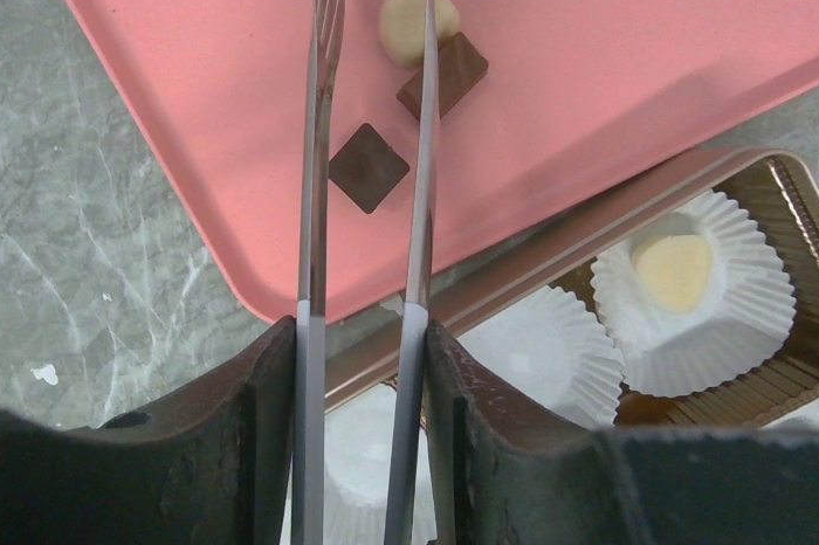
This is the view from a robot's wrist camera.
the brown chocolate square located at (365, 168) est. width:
26 mm
